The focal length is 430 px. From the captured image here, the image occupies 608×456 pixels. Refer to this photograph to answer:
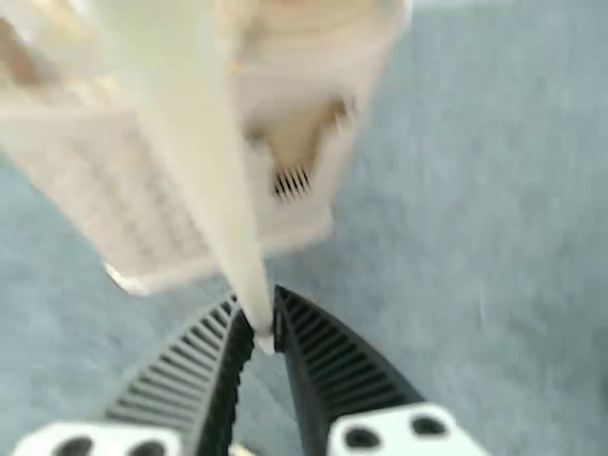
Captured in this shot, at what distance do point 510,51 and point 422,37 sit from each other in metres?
0.06

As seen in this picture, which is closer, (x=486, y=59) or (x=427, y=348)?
(x=427, y=348)

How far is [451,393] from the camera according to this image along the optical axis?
0.23m

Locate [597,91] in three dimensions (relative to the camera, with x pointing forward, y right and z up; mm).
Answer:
(294, 202, 96)

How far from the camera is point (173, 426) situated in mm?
76

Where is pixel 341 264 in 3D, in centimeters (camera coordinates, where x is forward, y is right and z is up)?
(25.1, 2.3, -1.9)

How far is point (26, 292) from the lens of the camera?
9.42 inches

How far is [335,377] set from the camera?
89 millimetres

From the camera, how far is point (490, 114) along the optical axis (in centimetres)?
28.6

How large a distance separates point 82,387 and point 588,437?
0.27 meters

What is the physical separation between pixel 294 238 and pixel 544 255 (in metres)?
0.15

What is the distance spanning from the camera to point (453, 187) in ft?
0.88

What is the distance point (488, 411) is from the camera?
229mm

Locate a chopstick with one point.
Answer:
(190, 142)

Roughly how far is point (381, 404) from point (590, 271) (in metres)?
0.24

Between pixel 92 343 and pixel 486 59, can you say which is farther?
pixel 486 59

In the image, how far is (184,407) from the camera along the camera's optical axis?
3.18 inches
